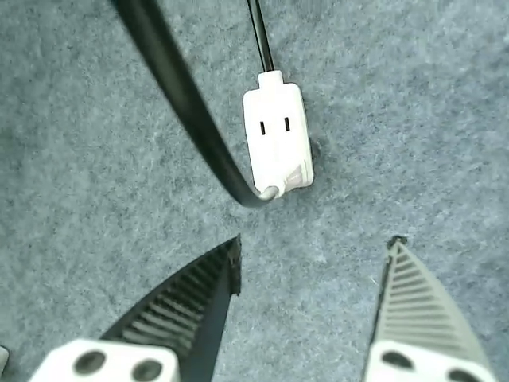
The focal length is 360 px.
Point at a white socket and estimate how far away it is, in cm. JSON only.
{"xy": [276, 139], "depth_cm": 17.2}
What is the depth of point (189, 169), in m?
0.202
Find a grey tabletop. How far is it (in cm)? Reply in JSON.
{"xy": [413, 95], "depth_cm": 17.7}
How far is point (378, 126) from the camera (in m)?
0.182
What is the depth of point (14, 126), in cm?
21.1
